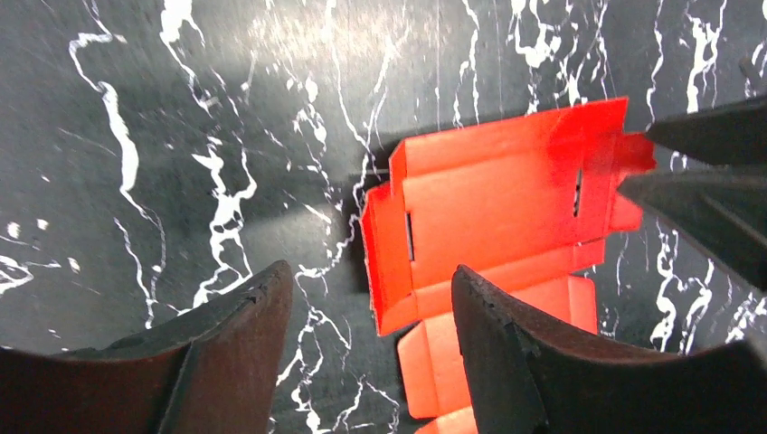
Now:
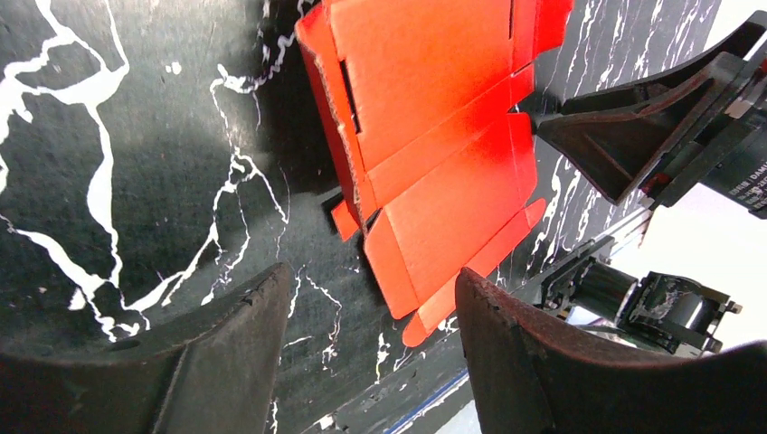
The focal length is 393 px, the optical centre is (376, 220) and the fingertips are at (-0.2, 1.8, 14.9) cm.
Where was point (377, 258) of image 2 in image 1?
[408, 359]
